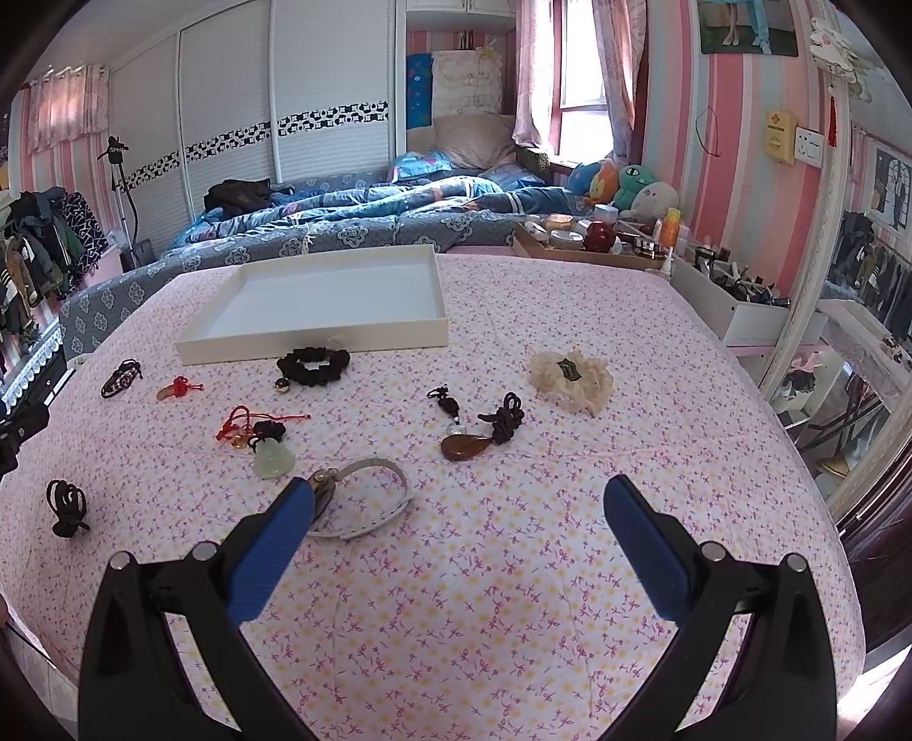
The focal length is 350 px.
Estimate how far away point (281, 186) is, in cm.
212.1
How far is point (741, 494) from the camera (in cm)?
21.6
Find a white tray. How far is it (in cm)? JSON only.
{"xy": [375, 297], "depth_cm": 45.6}
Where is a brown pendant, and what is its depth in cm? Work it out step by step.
Location: (457, 446)
Edge pixels: (441, 448), (487, 448)
Size in the image = 487 - 441 = 46 px
True size ≈ 3.5 cm
Distance from the camera = focal length * true size / size in the image = 350 * 3.5 / 46 = 26.6 cm
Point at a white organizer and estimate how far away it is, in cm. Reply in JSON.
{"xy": [739, 322], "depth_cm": 52.3}
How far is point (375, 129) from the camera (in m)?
2.163
